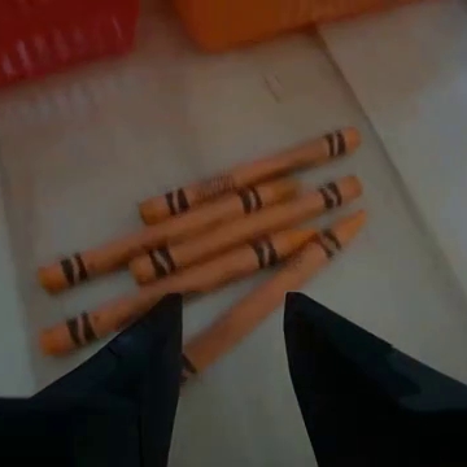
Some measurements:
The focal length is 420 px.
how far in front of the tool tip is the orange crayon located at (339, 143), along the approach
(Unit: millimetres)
57
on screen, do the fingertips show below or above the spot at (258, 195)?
Below.
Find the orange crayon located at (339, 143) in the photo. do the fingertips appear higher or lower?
Lower.
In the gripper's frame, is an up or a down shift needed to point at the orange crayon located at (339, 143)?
up
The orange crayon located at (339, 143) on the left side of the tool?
No.
